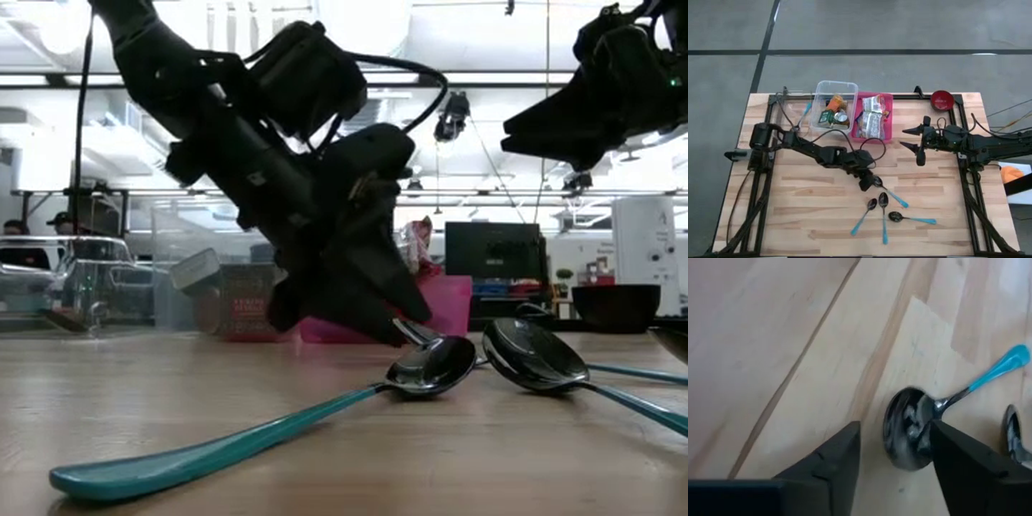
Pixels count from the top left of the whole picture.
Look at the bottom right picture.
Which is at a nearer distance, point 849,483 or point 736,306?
point 849,483

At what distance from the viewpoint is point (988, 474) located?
0.059 metres

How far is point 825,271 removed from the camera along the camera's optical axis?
13.8cm

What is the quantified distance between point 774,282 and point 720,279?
2.4 centimetres

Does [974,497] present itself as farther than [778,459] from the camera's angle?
No

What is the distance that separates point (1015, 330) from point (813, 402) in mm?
213

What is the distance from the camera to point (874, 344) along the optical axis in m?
0.140

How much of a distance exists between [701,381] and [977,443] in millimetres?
109

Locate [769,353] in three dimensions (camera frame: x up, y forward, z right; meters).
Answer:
(0.016, 0.112, -0.043)

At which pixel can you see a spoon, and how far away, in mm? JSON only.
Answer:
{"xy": [912, 430], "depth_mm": 109}

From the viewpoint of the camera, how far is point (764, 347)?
0.367 feet

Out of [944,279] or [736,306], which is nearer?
[736,306]

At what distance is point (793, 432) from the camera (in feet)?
0.353

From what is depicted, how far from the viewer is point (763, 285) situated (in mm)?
120

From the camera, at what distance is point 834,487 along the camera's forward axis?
6.3cm

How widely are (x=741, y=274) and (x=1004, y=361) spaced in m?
0.200

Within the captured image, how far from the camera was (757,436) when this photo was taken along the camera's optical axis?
10.1 cm

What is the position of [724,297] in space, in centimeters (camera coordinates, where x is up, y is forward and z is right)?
(4.1, 11.0, -6.2)
